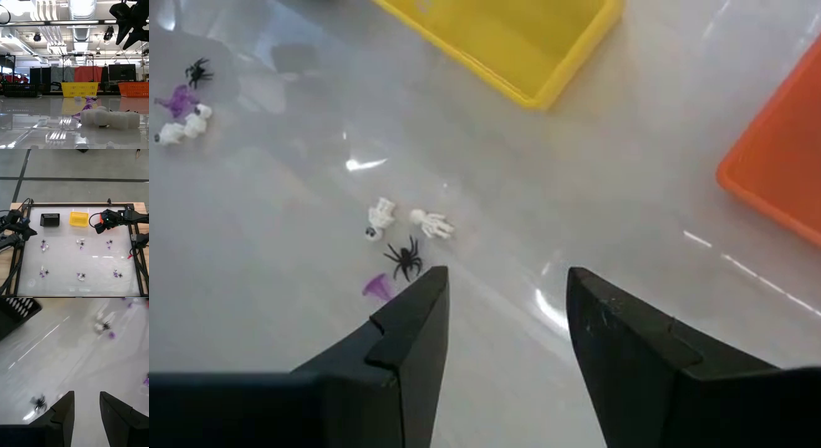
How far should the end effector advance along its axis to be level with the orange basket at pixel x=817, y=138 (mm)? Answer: 137
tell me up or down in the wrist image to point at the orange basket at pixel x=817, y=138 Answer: up
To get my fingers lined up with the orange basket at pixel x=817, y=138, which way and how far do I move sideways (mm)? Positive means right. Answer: 181
